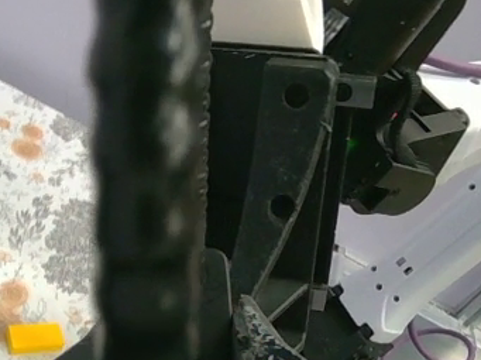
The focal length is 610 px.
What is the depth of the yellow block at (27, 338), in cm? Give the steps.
Actual size ≈ 5.2 cm
Opposite edges: (7, 338), (64, 338)
Size in the image = 64 - 7 = 57 px
Depth = focal length · actual size / size in the image = 610 · 5.2 / 57 = 55.6 cm
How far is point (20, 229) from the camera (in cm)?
67.7
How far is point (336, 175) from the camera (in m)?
0.211
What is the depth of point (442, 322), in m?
0.882
